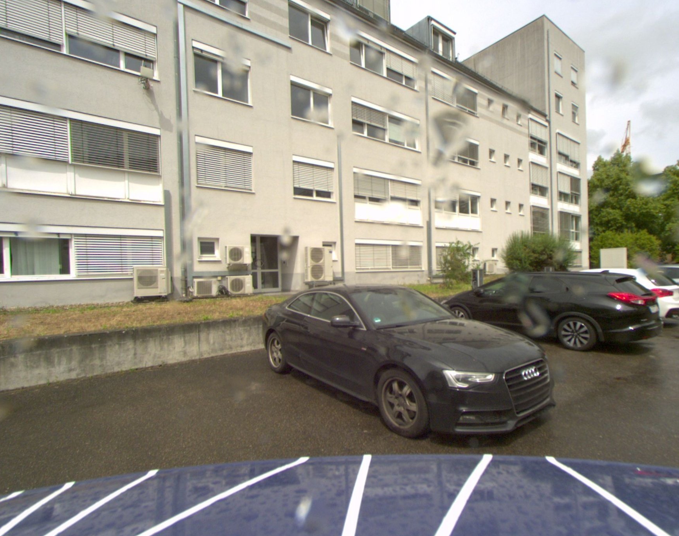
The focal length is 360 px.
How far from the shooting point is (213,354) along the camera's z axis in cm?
662

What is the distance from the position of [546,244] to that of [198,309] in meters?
14.7

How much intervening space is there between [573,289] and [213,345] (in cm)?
665

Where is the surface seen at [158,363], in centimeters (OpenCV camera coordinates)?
(-296, 159, 615)

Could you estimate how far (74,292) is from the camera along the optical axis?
10.1 meters

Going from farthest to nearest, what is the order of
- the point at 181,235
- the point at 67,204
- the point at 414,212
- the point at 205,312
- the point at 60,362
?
1. the point at 414,212
2. the point at 181,235
3. the point at 67,204
4. the point at 205,312
5. the point at 60,362

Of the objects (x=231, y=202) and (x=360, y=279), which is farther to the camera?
(x=360, y=279)

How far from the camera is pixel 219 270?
39.9ft

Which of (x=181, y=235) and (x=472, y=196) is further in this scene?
(x=472, y=196)

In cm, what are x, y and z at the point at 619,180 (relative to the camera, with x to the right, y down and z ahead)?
(2922, -910, 3494)

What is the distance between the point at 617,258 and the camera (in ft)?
57.2

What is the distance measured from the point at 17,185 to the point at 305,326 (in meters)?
9.37

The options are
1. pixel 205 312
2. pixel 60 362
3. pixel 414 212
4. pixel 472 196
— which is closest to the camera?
pixel 60 362

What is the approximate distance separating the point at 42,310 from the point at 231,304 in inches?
177

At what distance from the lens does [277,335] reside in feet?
17.4

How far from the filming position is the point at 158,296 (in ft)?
35.3

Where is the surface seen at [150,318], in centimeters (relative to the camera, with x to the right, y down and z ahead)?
(-420, 115, 839)

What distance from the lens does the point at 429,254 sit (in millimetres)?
17743

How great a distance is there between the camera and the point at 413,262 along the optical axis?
17.3 meters

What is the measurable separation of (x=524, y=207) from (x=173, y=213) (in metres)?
21.6

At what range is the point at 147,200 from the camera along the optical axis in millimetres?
11227

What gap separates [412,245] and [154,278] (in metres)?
11.2

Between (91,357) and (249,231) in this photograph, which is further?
(249,231)
